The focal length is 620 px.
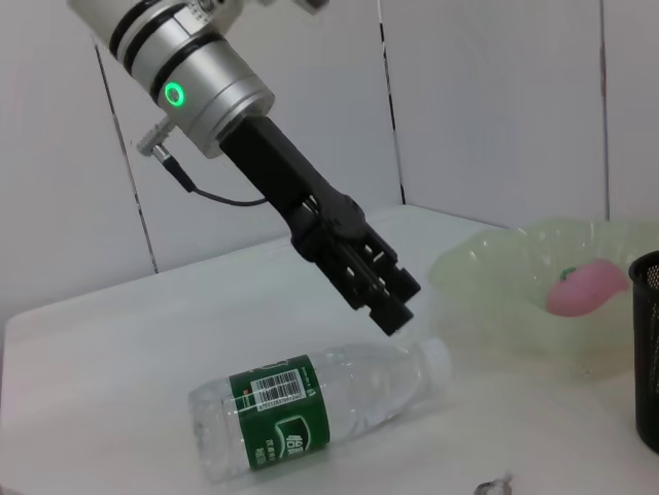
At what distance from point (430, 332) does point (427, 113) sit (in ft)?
1.39

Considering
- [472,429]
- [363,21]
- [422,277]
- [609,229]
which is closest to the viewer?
[472,429]

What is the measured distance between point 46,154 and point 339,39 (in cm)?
42.6

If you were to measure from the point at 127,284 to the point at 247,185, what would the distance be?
0.21 m

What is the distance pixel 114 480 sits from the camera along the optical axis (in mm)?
424

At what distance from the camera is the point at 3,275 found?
0.80m

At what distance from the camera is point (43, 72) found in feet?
2.50

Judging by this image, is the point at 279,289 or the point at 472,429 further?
the point at 279,289

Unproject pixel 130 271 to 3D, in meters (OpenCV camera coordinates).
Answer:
(-0.285, 0.032, 0.866)

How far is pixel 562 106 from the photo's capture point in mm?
672

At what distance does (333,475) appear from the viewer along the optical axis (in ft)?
1.28

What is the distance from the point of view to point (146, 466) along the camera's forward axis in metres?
0.43

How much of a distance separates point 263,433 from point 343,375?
6.3 centimetres

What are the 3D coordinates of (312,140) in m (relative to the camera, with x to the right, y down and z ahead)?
(-0.036, -0.160, 0.925)

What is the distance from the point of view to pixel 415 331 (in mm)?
568

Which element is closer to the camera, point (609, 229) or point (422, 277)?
point (609, 229)

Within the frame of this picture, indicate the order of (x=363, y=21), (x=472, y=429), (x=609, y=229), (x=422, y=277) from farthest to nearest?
(x=363, y=21)
(x=422, y=277)
(x=609, y=229)
(x=472, y=429)

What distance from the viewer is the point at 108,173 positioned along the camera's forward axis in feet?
2.70

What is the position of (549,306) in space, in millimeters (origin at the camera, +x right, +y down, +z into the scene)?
(178, 48, 524)

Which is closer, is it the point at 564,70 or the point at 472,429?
the point at 472,429

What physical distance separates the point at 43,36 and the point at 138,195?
8.66 inches

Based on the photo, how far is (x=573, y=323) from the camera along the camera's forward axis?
0.43 metres

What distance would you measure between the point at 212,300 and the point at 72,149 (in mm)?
274
